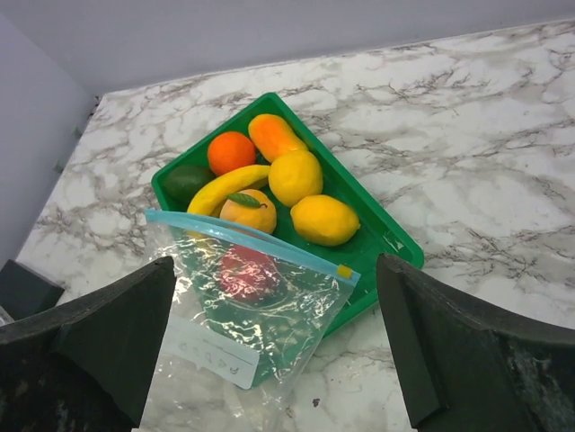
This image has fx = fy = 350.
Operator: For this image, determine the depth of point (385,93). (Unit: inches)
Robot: 22.3 in.
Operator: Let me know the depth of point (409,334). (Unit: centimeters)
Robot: 11.2 cm.
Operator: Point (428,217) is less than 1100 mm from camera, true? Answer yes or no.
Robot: Yes.
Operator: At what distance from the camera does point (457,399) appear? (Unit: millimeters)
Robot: 80 mm.
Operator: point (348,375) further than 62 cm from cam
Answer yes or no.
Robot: No.
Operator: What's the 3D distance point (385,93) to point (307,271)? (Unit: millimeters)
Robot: 353 mm.
